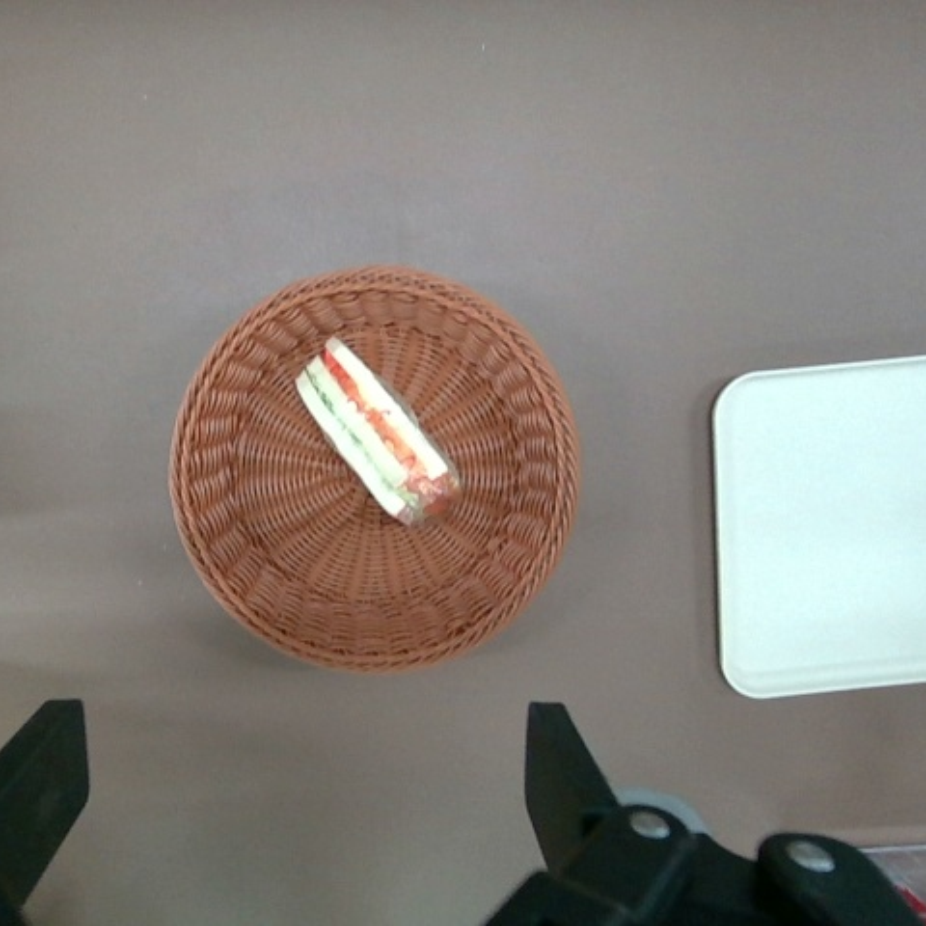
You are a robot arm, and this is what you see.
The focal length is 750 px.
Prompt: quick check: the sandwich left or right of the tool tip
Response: right

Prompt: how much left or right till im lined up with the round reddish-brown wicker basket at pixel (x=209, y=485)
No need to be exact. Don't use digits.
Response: left: ten centimetres

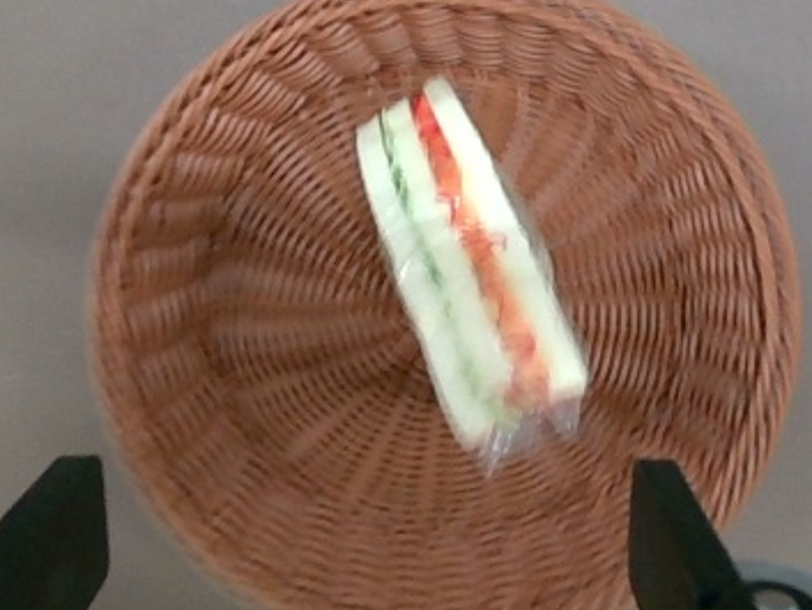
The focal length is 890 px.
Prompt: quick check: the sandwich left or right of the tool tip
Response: right

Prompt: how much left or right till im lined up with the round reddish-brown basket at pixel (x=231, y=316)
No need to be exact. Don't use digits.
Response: left: eight centimetres

